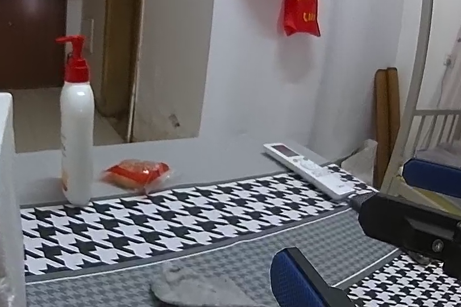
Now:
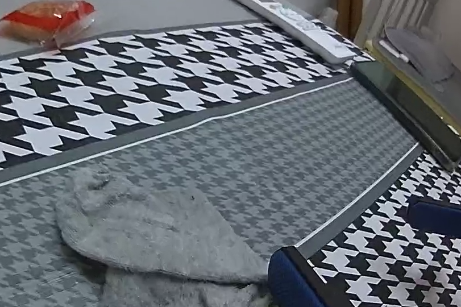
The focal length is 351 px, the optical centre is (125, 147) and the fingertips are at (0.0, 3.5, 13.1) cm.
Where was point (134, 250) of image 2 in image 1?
[193, 298]
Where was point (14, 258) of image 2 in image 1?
[126, 305]
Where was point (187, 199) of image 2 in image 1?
[222, 281]
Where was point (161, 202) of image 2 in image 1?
[208, 281]
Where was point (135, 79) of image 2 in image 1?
[195, 217]
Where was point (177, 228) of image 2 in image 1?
[215, 290]
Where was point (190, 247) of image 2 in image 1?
[220, 296]
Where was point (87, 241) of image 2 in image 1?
[168, 296]
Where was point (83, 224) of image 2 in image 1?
[166, 288]
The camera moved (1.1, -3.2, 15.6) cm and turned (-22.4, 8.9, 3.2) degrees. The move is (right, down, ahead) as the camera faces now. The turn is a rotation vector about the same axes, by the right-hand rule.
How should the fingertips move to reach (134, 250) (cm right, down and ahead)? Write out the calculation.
Same point in image 1: (193, 298)
Lens distortion: too large to triangulate
Depth ~ 13.7 cm
Right of the camera = (x - centre x) * depth / focal length = (134 - 125) * 13.7 / 351 = 0.4 cm
Down from the camera = (y - centre y) * depth / focal length = (250 - 147) * 13.7 / 351 = 4.0 cm
Offset = (right, down, depth) - fingertips = (0.4, 4.0, 13.7) - (0.0, 3.5, 13.1) = (0.4, 0.5, 0.6) cm
Would the fingertips close on that exact spot? yes
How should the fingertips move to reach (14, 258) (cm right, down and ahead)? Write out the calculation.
Same point in image 1: (126, 305)
Lens distortion: too large to triangulate
Depth ~ 15.4 cm
Right of the camera ~ -5.2 cm
Down from the camera ~ 5.2 cm
Offset = (right, down, depth) - fingertips = (-5.2, 5.2, 15.4) - (0.0, 3.5, 13.1) = (-5.2, 1.7, 2.3) cm
Would the fingertips close on that exact spot? no
